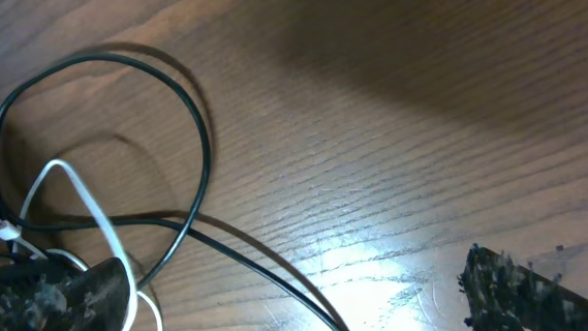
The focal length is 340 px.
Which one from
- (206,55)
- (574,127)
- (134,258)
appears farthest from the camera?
(134,258)

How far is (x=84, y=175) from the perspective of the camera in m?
0.23

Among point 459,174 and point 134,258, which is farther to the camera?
point 134,258

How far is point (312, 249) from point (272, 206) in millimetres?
35

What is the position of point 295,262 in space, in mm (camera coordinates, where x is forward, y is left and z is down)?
(200, -1, 58)

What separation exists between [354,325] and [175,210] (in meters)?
0.13

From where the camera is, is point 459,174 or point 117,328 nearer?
point 117,328

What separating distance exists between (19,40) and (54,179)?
9.7 centimetres

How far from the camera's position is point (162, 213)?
217 millimetres

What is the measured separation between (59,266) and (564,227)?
1.025ft

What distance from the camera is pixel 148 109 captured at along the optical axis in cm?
20.9

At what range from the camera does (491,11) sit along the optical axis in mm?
159

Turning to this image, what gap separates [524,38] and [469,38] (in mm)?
23

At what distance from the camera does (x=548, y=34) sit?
155 millimetres

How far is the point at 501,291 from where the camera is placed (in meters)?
0.08

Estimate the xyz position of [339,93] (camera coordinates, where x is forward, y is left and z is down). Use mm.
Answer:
(180, -24, -38)

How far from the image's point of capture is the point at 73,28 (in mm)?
213

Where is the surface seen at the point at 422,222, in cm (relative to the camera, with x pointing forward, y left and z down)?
(18.0, -6.8, 3.1)

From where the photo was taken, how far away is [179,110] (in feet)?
0.67

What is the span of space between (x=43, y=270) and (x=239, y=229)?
14.4cm

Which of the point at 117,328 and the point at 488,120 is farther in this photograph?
the point at 488,120

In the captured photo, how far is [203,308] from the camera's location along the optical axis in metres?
0.22

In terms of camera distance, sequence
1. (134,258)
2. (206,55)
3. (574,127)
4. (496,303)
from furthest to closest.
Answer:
(134,258), (206,55), (574,127), (496,303)
